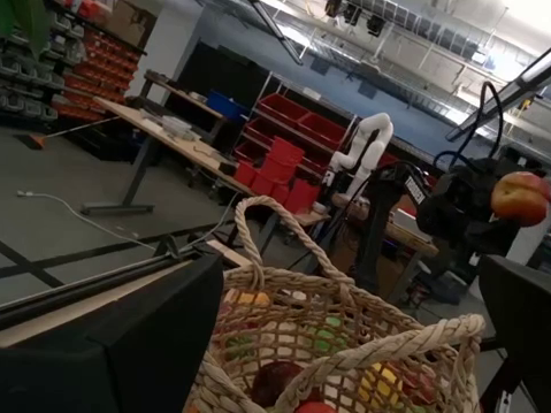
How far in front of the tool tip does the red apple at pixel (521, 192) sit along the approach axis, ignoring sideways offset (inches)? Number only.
12.7
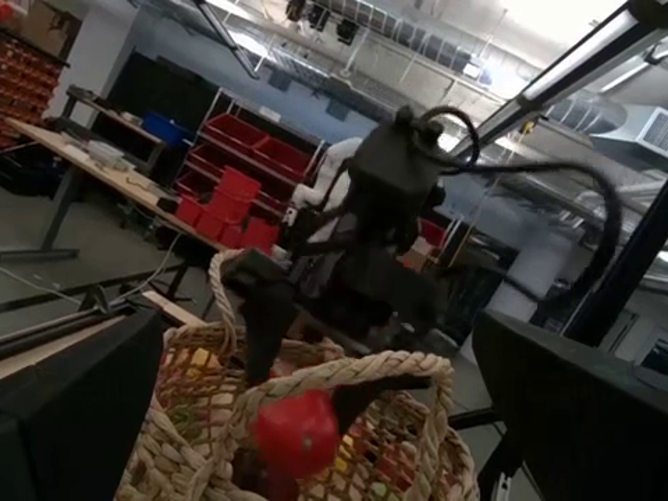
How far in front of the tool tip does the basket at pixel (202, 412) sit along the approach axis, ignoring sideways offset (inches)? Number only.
11.1
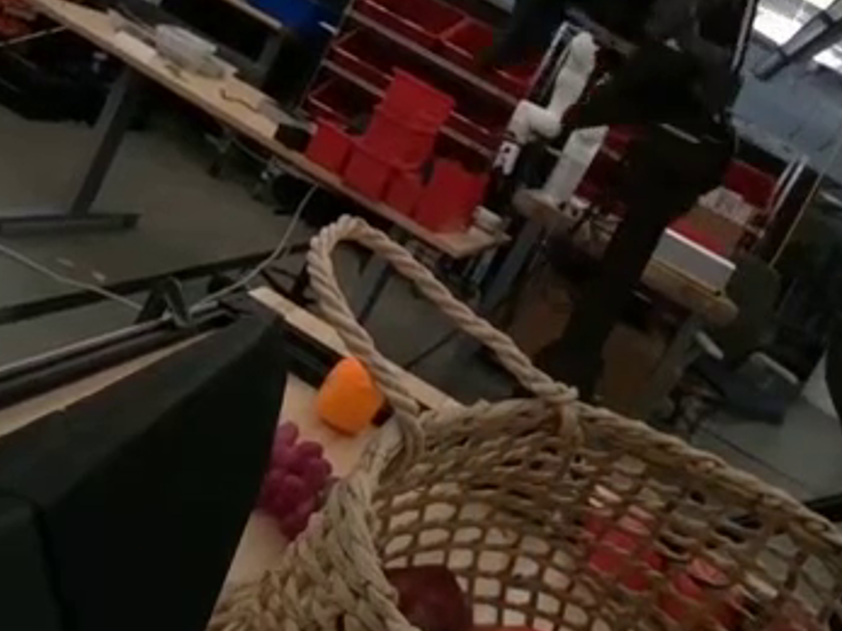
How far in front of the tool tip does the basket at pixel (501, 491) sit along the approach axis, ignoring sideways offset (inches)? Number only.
11.2
